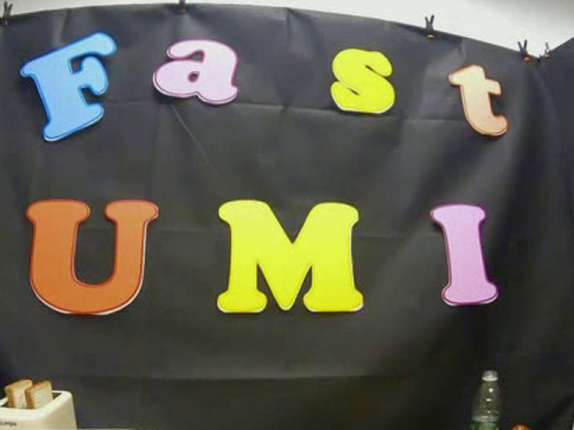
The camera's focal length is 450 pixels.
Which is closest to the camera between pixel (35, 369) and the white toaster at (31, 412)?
The white toaster at (31, 412).
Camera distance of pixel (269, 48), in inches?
46.0 inches.
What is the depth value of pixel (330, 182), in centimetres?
110.6 centimetres.
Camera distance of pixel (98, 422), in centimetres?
81.9 centimetres.
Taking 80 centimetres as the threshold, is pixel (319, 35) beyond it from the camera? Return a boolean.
True
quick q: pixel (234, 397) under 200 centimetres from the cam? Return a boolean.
True
